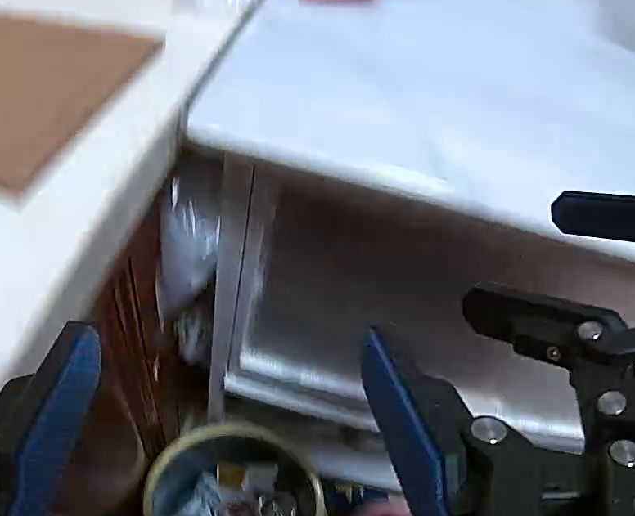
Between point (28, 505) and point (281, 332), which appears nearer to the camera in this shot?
point (28, 505)

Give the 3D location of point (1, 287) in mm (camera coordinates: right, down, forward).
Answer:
(-133, 16, 185)

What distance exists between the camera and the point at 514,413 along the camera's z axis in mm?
495

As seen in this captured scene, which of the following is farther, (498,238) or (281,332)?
(281,332)

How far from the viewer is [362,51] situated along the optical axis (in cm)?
37.2

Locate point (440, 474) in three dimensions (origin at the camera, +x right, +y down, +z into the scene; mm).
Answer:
(20, 35, 74)

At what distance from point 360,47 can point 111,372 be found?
1.072 feet

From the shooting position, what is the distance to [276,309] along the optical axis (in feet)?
1.588

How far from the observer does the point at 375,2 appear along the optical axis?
17.58 inches

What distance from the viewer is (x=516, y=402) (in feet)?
1.592

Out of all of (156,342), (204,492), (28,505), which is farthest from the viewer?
(204,492)

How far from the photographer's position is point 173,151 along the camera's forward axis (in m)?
0.296

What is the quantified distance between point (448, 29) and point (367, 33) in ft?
0.322

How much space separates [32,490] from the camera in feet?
0.220

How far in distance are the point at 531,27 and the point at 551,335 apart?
0.492m

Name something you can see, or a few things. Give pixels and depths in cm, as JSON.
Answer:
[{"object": "round trash bin", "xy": [234, 502], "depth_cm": 75.3}]

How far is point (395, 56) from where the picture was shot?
1.233 ft

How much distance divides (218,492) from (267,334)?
396 mm
